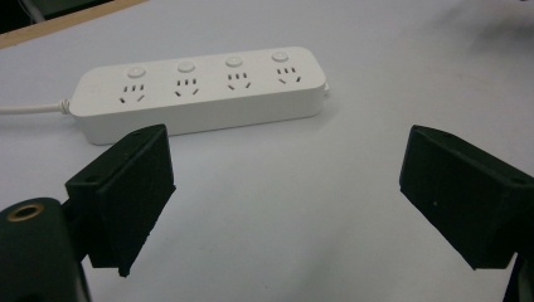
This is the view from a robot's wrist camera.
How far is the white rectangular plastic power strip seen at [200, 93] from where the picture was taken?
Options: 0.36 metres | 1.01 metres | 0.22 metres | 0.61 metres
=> 0.22 metres
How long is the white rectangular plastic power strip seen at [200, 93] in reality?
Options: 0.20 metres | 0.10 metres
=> 0.20 metres
